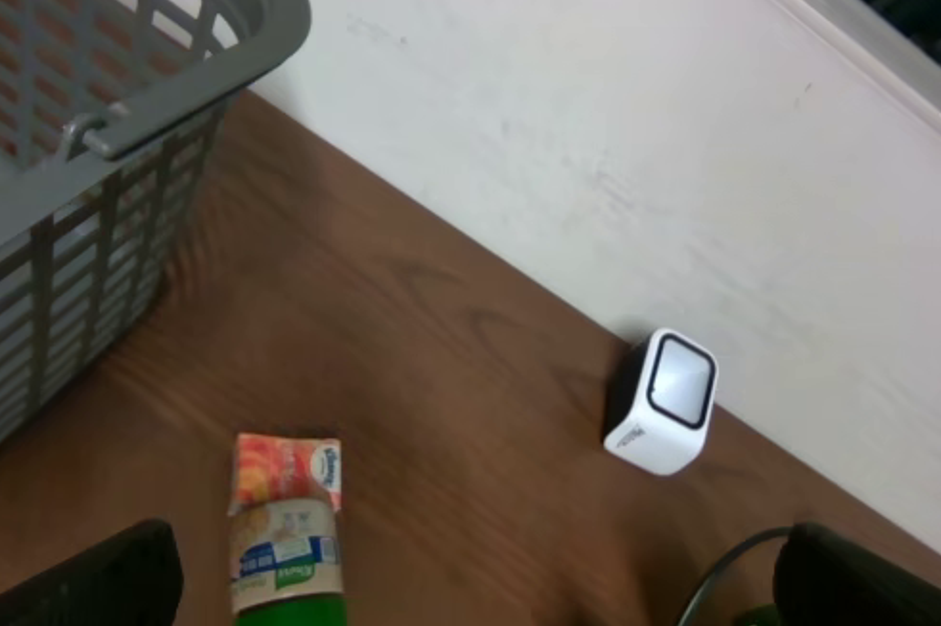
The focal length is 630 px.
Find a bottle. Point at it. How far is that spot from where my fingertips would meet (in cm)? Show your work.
Where the fingertips would meet: at (468, 555), depth ≈ 9.5 cm
Bottle: at (288, 603), depth ≈ 35.9 cm
Ahead = object depth - fingertip depth = 35.9 - 9.5 = 26.4 cm
Right of the fingertips ≈ -10.7 cm
Down from the fingertips ≈ 12.2 cm
Total distance = √(ahead² + right² + down²) = √(26.4² + (-10.7)² + 12.2²) = 31.0 cm
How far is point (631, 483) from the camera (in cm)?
62.1
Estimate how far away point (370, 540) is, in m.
0.47
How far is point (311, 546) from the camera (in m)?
0.38
